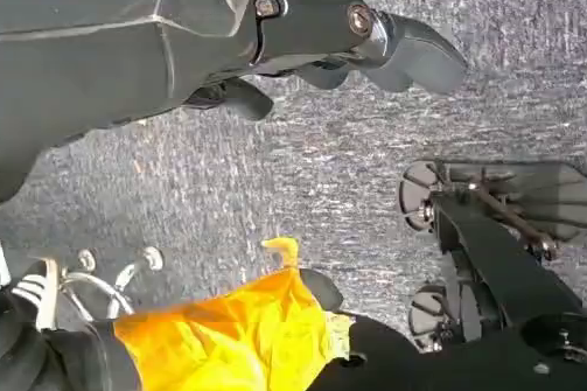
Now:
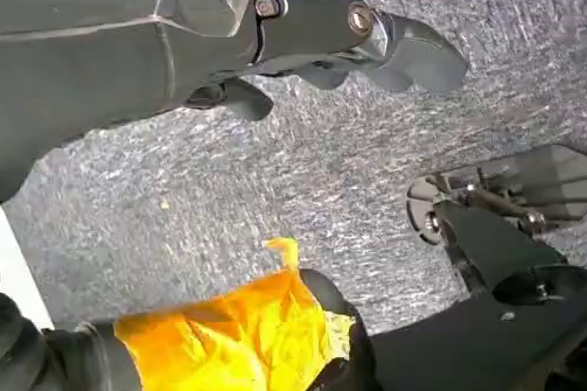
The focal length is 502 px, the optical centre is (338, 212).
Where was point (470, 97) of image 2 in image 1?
[493, 93]
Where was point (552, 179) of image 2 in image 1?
[552, 196]
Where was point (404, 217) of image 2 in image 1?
[393, 195]
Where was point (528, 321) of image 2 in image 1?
[565, 382]
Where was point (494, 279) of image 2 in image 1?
[518, 315]
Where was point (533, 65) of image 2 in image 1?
[566, 79]
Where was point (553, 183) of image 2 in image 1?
[552, 201]
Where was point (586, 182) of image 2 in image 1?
[583, 208]
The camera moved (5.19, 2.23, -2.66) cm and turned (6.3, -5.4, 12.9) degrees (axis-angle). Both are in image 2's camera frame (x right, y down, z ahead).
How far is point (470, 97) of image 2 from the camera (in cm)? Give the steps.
In image 1: (493, 93)
Lens distortion: small
With the camera's turn undone = (493, 93) rotated by (-6.3, 5.4, -12.9) degrees = (517, 110)
Disparity in x = 517 - 470 = 47 px
Pixels from centre = 517 - 338 = 179 px
Depth = (focal length * move right - pixels from centre * move ahead) / disparity = (502 * 5.19 - 179 * (-2.66)) / 47 = (2605.38 - (-476.14)) / 47 = 3081.52 / 47 = 65.6 cm
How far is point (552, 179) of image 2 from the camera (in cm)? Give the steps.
In image 1: (552, 196)
Lens distortion: small
With the camera's turn undone = (552, 196) rotated by (-6.3, 5.4, -12.9) degrees = (606, 196)
Disparity in x = 606 - 552 = 54 px
Pixels from centre = 606 - 338 = 268 px
Depth = (focal length * move right - pixels from centre * move ahead) / disparity = (502 * 5.19 - 268 * (-2.66)) / 54 = (2605.38 - (-712.88)) / 54 = 3318.26 / 54 = 61.4 cm
